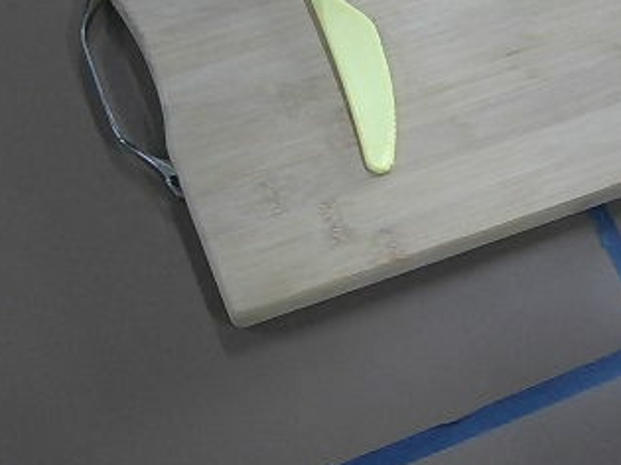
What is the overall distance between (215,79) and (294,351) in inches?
4.72

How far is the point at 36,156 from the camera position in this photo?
0.400 meters

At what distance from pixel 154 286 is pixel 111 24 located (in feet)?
0.407

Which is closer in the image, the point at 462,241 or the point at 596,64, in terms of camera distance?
the point at 462,241

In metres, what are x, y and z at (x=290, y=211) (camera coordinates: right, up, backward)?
(-0.008, 0.008, -0.375)

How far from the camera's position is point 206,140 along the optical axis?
387mm

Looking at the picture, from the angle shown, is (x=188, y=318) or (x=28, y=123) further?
(x=28, y=123)

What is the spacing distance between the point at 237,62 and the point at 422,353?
0.480 ft

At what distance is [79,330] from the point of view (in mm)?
372

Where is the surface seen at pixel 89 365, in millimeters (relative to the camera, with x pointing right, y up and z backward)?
(-86, -52, -366)

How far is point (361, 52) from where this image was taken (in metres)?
0.401

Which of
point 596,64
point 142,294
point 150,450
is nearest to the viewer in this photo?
point 150,450

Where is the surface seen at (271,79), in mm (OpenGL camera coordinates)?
(-16, 64, -398)

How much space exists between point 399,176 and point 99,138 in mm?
128

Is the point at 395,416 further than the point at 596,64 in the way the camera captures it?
No

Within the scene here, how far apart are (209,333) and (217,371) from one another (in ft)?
0.052

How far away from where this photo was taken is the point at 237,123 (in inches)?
15.37

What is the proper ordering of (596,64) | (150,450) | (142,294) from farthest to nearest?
1. (596,64)
2. (142,294)
3. (150,450)

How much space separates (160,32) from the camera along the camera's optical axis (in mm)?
407

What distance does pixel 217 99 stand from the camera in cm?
39.5

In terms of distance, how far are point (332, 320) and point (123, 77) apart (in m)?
0.141

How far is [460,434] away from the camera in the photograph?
356 mm

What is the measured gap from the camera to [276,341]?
0.370 m
